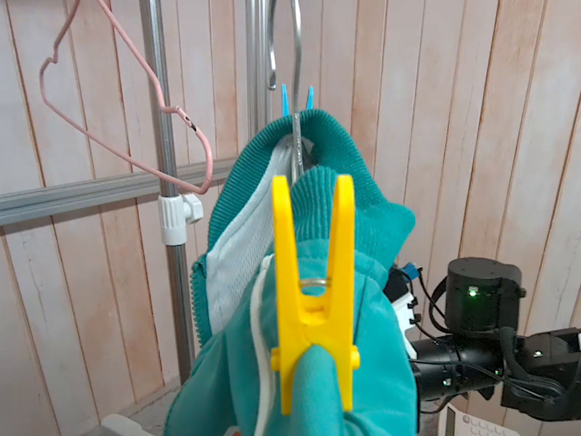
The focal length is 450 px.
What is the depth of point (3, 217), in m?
0.562
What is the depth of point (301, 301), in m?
0.100
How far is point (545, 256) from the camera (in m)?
0.745
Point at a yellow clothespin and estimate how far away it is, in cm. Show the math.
Position in the image: (312, 306)
Endpoints: (277, 296), (354, 294)
Apparent size = sqrt((354 - 277)^2 + (296 - 294)^2) = 77 px
Real size: about 1.7 cm
Depth = focal length * real size / apparent size = 450 * 1.7 / 77 = 9.9 cm
